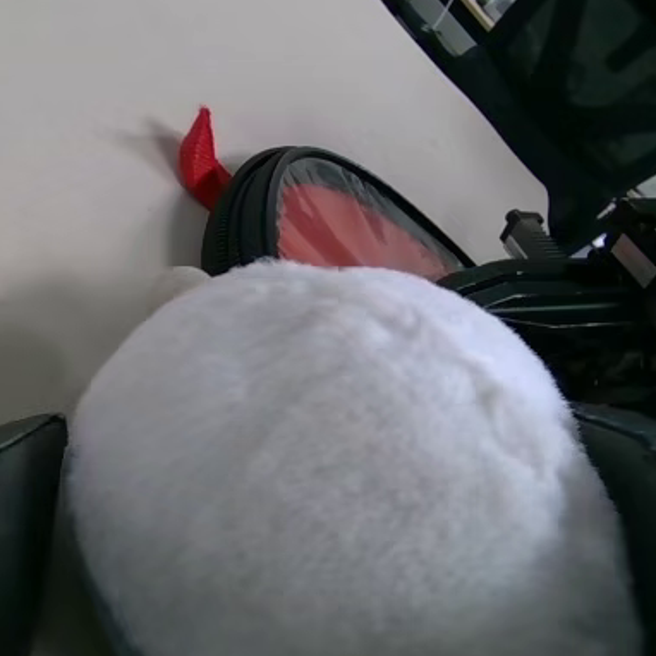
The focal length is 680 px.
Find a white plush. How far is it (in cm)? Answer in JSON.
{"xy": [349, 505], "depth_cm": 7.0}
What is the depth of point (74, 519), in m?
0.087
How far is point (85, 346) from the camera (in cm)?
13.5
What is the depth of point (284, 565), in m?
0.069
